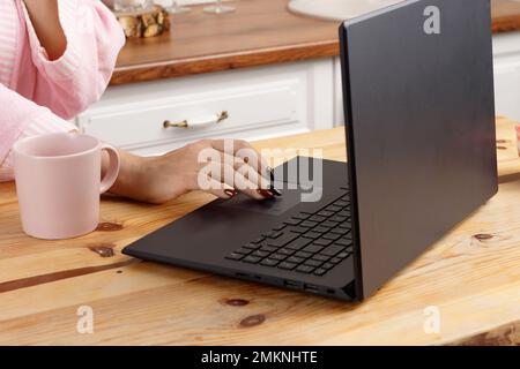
- How much distance separates the camera from the cabinet drawer at (208,98) in feet? A rough figure will do.
- 8 feet.
- What distance separates the laptop touchpad from the camera in feet? A rough figure will do.
- 5 feet.
- Depth reading at point (74,171) in feet? A rough figure will do.
- 5 feet.
- How far does the metal drawer handle at (198,121) lie from the point of view of this shot in feet? A rough figure will do.
- 8 feet.
